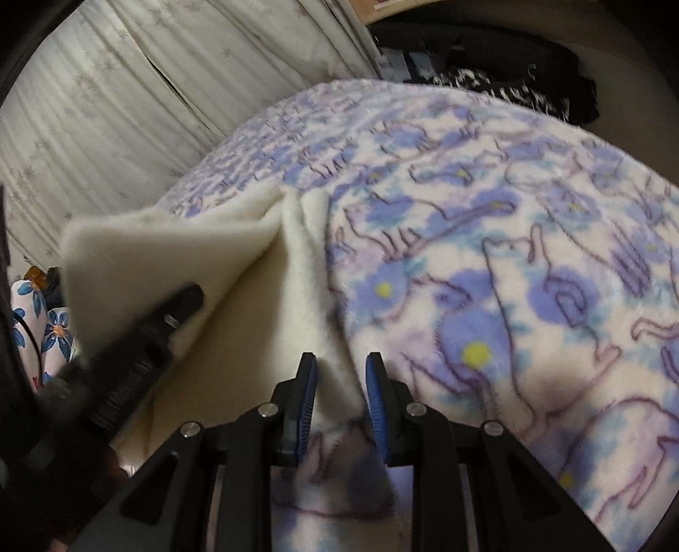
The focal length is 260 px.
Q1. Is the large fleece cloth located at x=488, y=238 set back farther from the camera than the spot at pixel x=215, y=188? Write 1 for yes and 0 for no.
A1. 0

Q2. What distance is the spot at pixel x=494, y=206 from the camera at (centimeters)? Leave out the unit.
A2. 16.8

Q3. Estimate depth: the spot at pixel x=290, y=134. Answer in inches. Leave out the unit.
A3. 19.9

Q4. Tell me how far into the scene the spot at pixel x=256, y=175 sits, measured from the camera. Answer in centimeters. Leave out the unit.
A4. 43.8

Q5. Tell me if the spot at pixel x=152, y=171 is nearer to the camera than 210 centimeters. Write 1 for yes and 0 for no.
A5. 1

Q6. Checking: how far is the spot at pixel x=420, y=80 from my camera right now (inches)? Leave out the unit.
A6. 28.4

